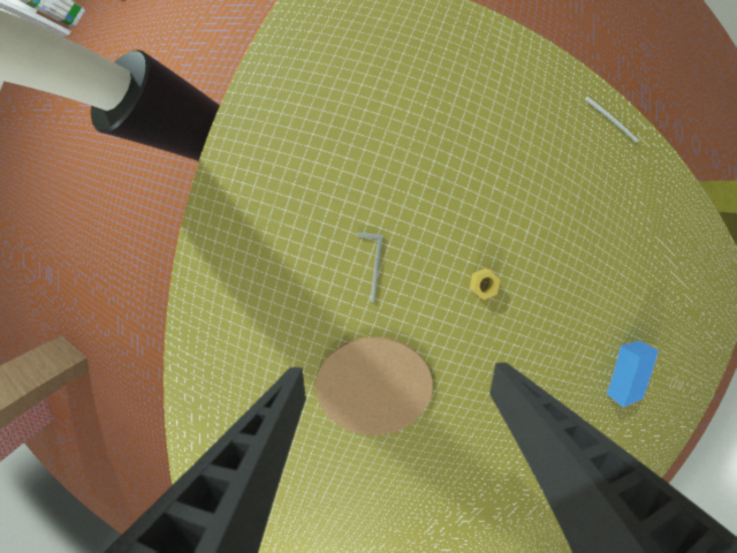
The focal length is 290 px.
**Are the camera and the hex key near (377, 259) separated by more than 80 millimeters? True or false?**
True

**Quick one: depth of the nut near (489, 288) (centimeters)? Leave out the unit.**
20.5

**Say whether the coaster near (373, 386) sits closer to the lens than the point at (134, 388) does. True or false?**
True

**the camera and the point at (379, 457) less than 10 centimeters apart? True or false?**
False

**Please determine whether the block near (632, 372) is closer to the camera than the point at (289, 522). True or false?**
True

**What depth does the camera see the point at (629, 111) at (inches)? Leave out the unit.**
6.9

